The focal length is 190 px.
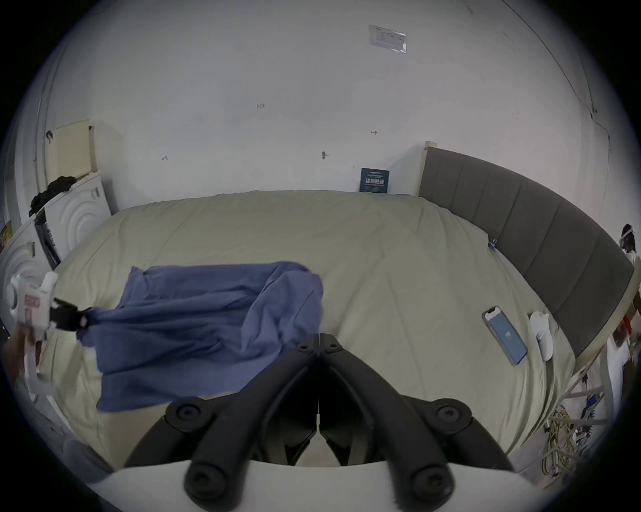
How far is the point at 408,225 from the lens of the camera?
596 mm

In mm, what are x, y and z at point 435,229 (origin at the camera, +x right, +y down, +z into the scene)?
(399, -93, 577)

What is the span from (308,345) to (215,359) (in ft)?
0.702

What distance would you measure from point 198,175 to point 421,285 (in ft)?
3.947

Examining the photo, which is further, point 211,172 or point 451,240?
point 211,172

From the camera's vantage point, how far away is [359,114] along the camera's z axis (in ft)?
2.664

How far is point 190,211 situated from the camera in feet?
2.241

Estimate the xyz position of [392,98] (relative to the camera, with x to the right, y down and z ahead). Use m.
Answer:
(0.390, -0.866, 0.751)

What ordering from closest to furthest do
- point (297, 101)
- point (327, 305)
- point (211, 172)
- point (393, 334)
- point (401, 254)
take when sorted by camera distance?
point (393, 334)
point (327, 305)
point (401, 254)
point (297, 101)
point (211, 172)

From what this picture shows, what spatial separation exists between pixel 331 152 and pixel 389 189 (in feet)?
1.389

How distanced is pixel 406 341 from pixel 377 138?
1.023 m

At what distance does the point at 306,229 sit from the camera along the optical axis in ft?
1.821

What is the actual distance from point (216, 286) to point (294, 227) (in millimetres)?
319

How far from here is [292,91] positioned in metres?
0.713

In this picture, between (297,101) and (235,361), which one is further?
(297,101)

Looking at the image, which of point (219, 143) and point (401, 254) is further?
point (219, 143)

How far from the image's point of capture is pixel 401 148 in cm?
92.4

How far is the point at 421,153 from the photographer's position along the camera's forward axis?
0.937 meters

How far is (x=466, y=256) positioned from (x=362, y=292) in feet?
1.220

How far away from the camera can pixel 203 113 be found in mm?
701

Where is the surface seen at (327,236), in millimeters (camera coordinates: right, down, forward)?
(17, -55, 522)

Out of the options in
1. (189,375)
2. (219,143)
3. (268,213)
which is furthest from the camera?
(219,143)

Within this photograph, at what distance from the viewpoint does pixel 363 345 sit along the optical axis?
0.266 meters
